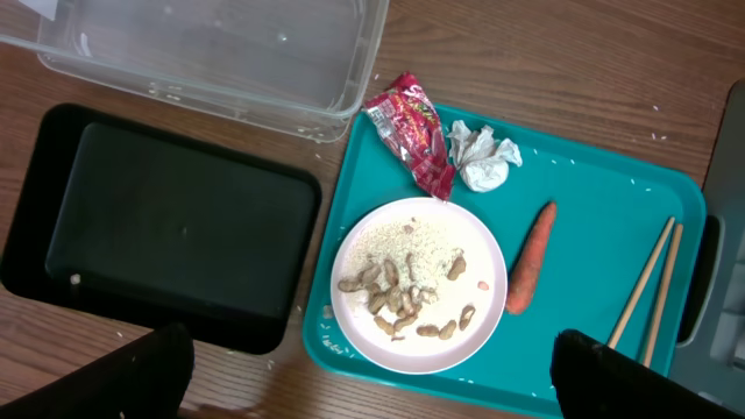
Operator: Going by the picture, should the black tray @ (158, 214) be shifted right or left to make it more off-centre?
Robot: left
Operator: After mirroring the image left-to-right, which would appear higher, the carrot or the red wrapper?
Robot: the red wrapper
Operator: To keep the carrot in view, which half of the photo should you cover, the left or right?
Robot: left
